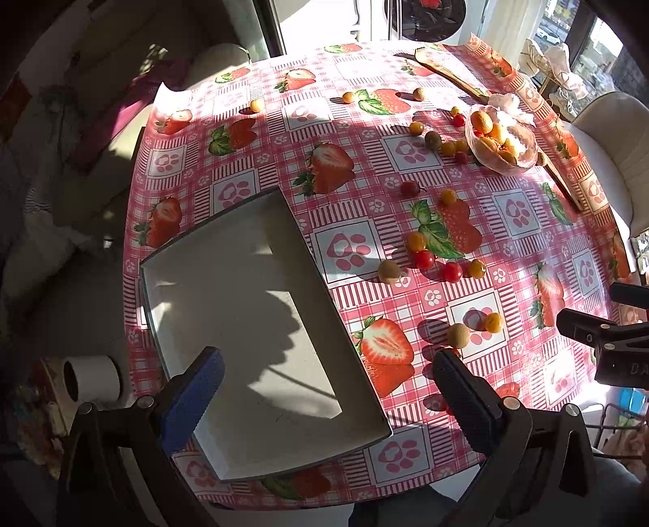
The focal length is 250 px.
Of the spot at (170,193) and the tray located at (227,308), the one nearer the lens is the tray located at (227,308).
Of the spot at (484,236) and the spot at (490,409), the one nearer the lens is the spot at (490,409).
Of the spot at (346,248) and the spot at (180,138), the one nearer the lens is the spot at (346,248).
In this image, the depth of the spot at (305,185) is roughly 31.2 centimeters.
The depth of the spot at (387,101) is 33.9 centimeters.
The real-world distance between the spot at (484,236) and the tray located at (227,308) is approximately 33.1 centimeters.
